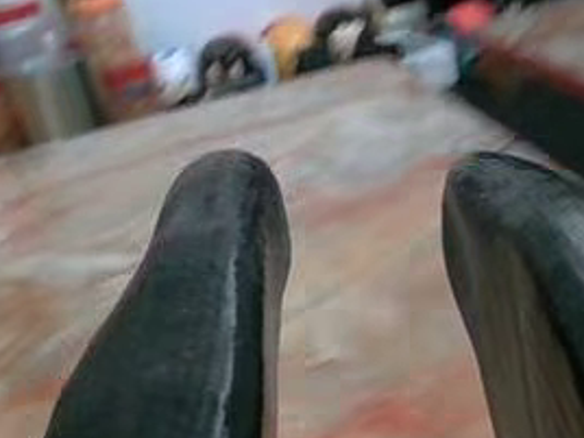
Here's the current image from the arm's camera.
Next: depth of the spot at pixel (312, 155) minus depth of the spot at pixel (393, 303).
~24.4 cm
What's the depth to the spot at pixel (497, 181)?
~8.7 cm
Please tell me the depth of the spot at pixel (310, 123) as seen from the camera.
~74.1 cm
